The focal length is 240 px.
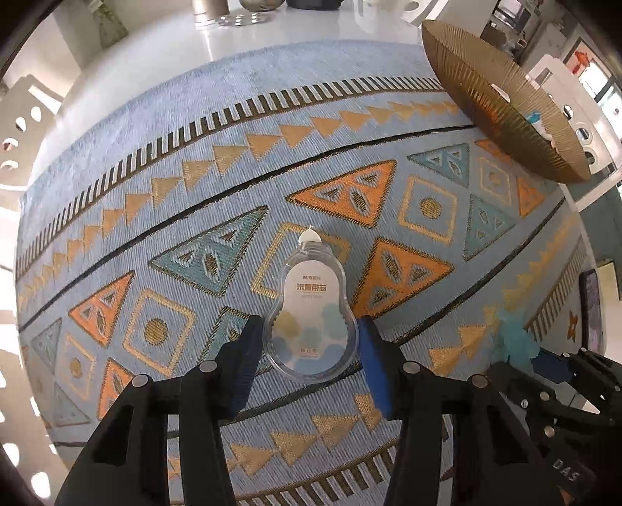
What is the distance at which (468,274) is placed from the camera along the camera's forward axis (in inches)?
5.24

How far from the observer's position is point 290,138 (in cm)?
15.1

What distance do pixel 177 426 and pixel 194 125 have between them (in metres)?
0.213

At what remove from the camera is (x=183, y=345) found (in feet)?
0.374

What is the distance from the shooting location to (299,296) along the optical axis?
4.28 inches

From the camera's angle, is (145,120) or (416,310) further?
(145,120)

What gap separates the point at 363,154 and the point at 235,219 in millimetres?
96

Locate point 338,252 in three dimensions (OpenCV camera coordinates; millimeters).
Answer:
(16, -4, 132)

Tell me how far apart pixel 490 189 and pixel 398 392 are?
0.605ft

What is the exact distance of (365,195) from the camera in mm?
142

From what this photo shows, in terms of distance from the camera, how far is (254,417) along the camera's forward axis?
0.106 m

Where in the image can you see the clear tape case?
(311, 311)

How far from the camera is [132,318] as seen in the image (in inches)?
4.51

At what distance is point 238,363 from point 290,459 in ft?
0.257

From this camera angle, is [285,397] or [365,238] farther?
[365,238]

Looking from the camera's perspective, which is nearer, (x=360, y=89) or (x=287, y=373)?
(x=287, y=373)

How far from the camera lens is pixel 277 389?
0.111 meters

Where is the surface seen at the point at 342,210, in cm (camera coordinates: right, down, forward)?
(2.0, -2.9, 13.9)
